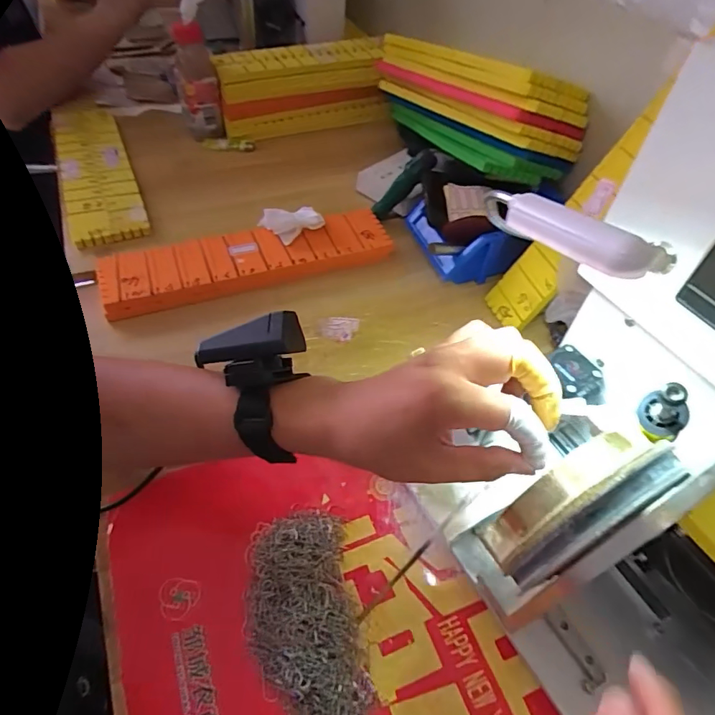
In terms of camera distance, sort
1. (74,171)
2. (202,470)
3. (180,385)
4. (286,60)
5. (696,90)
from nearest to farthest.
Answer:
(696,90), (180,385), (202,470), (74,171), (286,60)

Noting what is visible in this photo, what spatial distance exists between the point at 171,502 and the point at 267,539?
0.12 m

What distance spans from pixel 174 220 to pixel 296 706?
0.61 m

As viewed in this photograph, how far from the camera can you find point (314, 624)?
369 millimetres

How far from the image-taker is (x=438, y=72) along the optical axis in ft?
2.29

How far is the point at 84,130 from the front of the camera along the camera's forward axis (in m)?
0.81

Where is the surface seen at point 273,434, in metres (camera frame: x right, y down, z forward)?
(-0.057, 0.052, 0.334)

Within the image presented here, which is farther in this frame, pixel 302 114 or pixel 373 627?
pixel 302 114

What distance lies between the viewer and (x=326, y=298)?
615 mm

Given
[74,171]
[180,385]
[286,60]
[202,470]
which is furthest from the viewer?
[286,60]

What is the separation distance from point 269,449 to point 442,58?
59.5cm

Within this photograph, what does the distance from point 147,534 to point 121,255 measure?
33.6 cm

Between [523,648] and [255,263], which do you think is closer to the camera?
[523,648]

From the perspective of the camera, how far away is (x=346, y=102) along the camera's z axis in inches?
35.02

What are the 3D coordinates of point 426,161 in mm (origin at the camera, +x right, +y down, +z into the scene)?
(90, -259, 656)

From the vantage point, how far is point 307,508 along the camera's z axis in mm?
439

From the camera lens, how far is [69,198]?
68.2 centimetres

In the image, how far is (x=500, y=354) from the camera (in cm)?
28.7

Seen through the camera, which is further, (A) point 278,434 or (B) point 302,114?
(B) point 302,114

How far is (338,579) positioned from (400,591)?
0.168ft

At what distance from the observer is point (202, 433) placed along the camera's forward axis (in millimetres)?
377

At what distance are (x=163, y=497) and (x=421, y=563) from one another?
250mm

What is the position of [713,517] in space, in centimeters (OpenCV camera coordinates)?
(22.0, 9.9, 30.7)
